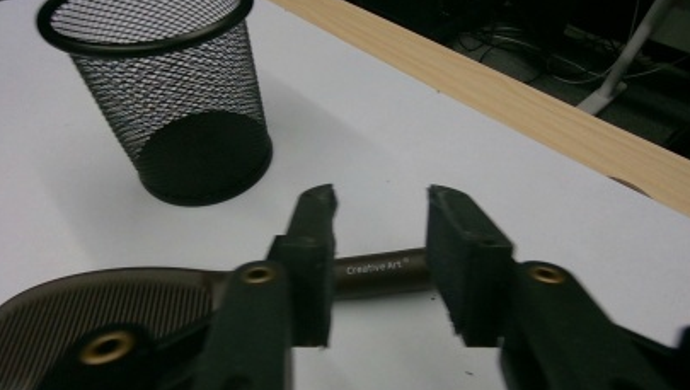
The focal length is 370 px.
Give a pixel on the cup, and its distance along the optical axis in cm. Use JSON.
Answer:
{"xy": [169, 99], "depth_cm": 16.4}

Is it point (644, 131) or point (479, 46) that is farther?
point (479, 46)

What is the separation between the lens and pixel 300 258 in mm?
73

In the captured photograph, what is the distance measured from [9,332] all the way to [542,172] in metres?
0.290

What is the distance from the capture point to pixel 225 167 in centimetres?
20.5

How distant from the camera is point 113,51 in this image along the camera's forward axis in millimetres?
140

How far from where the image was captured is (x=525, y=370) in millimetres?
64

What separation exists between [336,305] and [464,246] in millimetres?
113

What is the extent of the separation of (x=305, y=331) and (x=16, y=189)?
241mm

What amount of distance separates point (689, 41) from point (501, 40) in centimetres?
68.6

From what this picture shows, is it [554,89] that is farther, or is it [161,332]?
[554,89]

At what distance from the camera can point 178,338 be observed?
0.066 m

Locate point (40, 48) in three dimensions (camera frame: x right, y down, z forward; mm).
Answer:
(-272, -131, 331)

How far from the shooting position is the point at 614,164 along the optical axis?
10.61 inches

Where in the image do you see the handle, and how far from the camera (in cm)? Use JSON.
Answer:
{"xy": [377, 266], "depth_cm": 16.7}

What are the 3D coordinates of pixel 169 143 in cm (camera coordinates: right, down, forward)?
(-8.6, -2.5, 18.2)

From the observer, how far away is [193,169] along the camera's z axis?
0.197 m

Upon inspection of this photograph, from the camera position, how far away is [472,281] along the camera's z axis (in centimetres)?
7.5

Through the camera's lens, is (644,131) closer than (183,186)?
No

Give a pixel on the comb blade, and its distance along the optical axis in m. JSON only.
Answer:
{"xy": [92, 303], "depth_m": 0.168}
